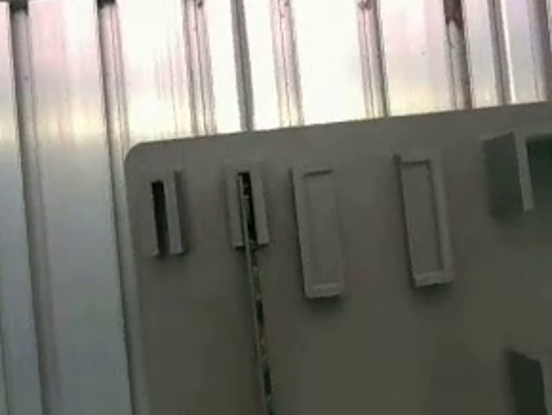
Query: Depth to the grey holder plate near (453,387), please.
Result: 335 mm
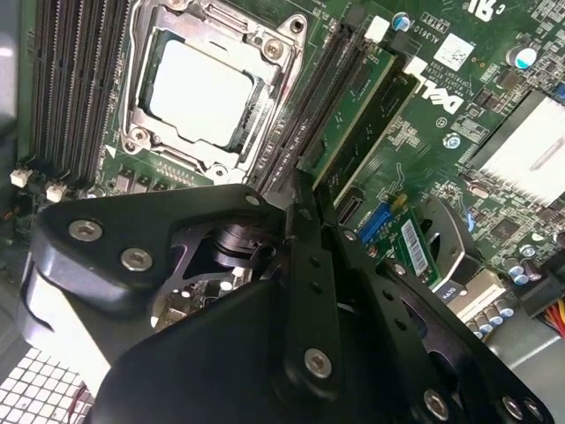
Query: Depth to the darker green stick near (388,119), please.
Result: 142 mm
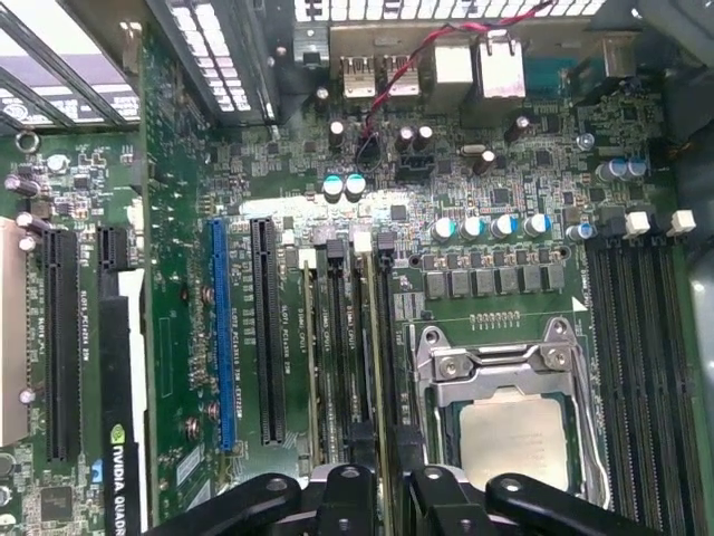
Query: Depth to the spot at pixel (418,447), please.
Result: 128 mm
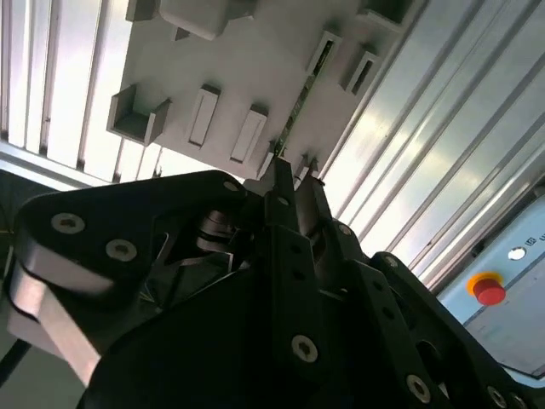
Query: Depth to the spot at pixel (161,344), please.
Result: 62 mm
